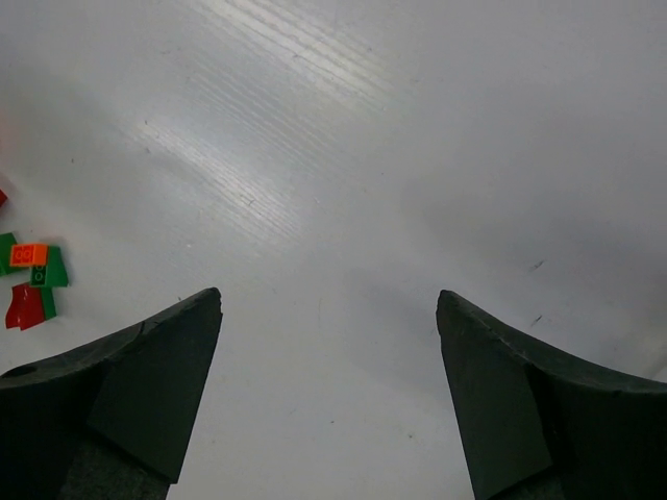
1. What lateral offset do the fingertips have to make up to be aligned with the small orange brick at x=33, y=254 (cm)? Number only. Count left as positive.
22.7
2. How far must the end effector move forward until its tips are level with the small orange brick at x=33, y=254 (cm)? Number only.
10.8
